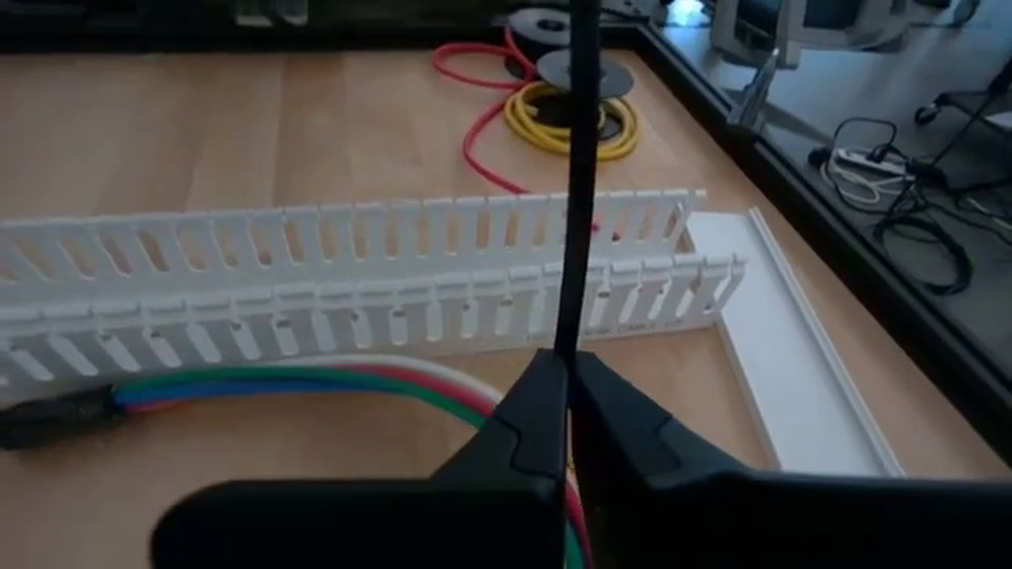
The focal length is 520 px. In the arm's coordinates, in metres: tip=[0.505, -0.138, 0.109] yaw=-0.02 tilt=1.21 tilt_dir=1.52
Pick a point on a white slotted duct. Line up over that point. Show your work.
White slotted duct: pixel (317, 271)
Where the gripper would land: (511, 557)
Offset right in the picture ≈ -0.094 m
Offset up in the picture ≈ 0.114 m
Picture right, in the arm's axes = (cos(yaw), sin(yaw)) = (cos(-0.02), sin(-0.02)) = (1.000, -0.020)
Picture up, in the arm's axes = (-sin(yaw), cos(yaw)) = (0.020, 1.000)
Move = offset right × picture right + offset up × picture up = -0.094 × (1.000, -0.020) + 0.114 × (0.020, 1.000) = (-0.092, 0.116) m
Target = tip + move = (0.505, -0.138) + (-0.092, 0.116) = (0.413, -0.022) m
Distance to move = √((-0.092)² + 0.116²) = 0.148 m
Already lined up (within 0.02 m)? 0.148 ≥ 0.02, so no
